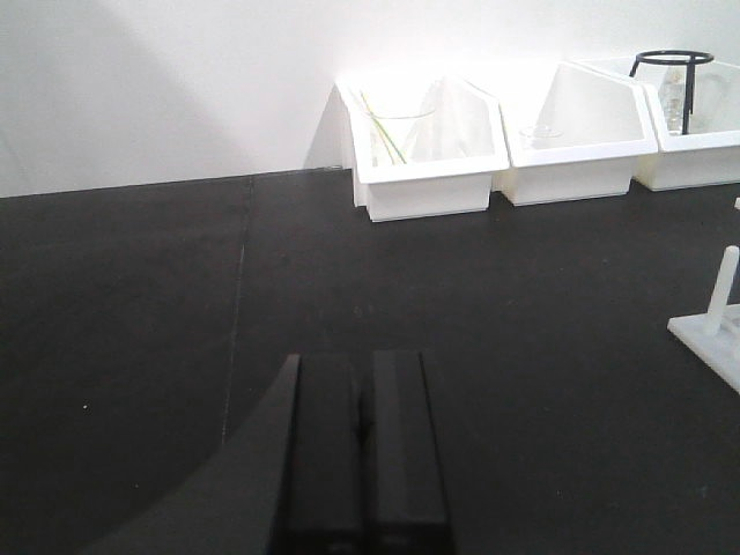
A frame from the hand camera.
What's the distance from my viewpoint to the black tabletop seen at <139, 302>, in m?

0.503 m.

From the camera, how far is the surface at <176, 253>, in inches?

23.1 in.

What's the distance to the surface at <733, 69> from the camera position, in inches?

27.0 in.

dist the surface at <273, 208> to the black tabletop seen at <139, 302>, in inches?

8.7 in.

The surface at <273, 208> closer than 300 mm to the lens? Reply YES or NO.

NO.

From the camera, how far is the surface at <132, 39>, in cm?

70.9 cm.

